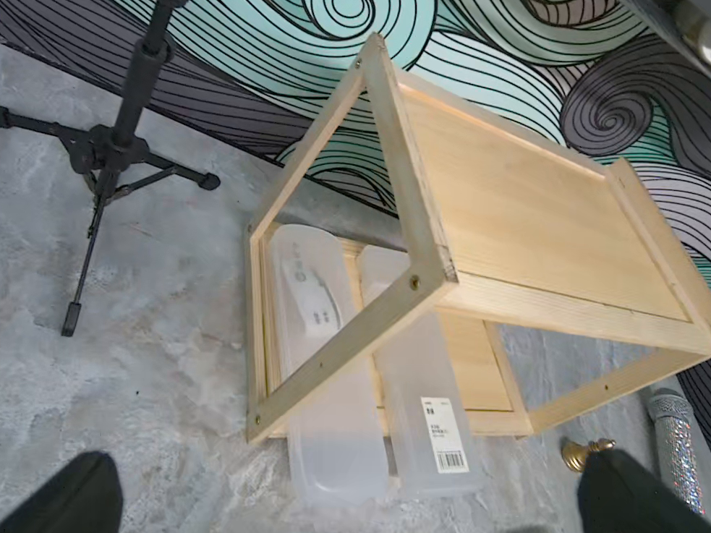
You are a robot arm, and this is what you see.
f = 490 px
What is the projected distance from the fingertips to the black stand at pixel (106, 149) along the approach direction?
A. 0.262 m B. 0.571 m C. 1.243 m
A
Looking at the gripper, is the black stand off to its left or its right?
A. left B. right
A
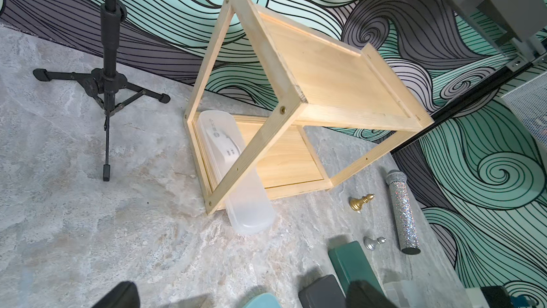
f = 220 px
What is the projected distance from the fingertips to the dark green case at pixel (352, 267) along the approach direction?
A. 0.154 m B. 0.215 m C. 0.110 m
B
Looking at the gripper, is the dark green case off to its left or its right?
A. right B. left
A
